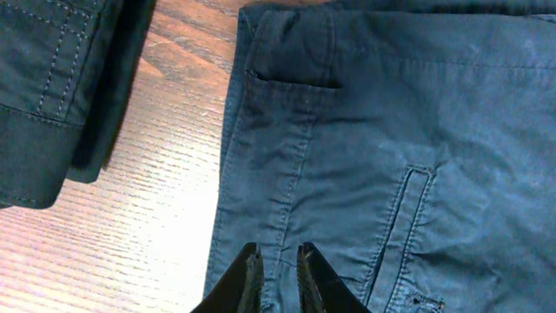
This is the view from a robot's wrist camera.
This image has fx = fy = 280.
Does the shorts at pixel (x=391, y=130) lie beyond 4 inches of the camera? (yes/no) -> Yes
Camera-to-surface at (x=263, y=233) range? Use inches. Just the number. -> 7
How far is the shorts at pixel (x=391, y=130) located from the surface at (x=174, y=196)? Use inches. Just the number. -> 5
